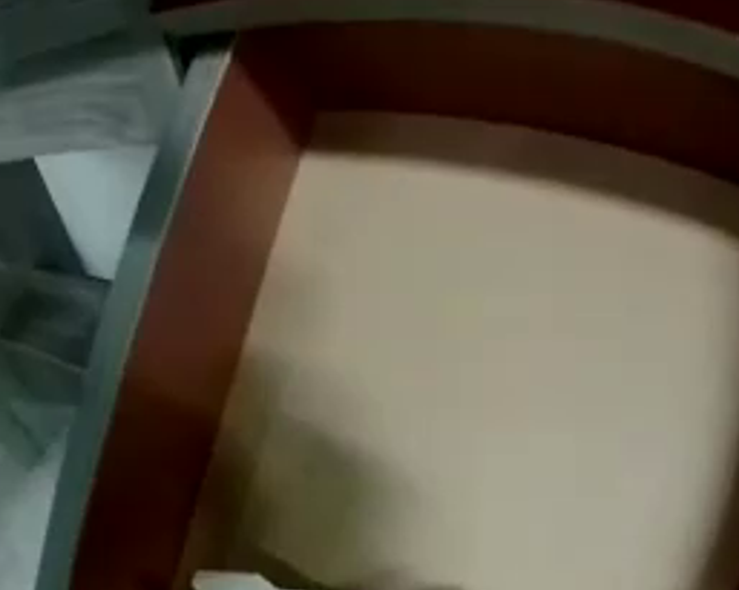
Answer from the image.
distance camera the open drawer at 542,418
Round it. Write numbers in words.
Twelve centimetres
